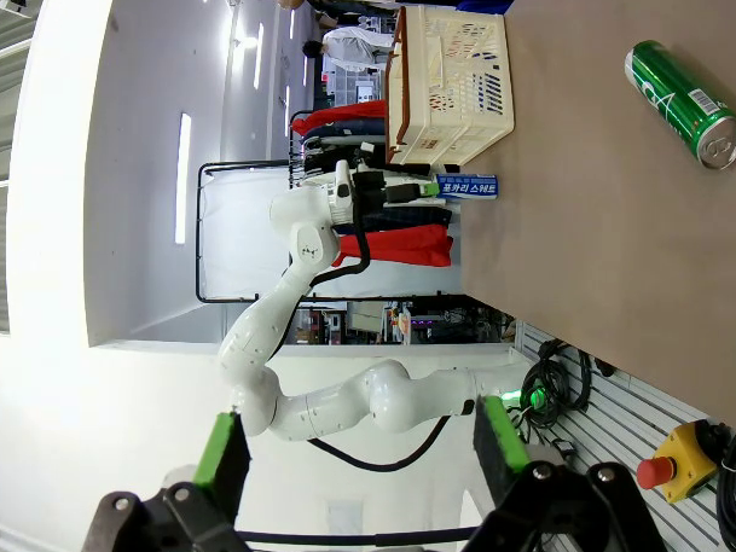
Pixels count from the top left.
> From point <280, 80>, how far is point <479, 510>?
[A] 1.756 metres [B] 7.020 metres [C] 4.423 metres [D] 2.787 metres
[B] 7.020 metres
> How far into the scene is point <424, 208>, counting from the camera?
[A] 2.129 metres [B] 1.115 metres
[A] 2.129 metres
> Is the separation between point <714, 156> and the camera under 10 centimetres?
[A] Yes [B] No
[B] No
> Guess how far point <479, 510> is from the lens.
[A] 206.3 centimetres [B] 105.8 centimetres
[B] 105.8 centimetres
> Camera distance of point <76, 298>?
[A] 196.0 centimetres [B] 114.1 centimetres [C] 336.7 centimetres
[A] 196.0 centimetres
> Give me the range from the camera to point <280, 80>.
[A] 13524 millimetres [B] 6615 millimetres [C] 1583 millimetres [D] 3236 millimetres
[B] 6615 millimetres
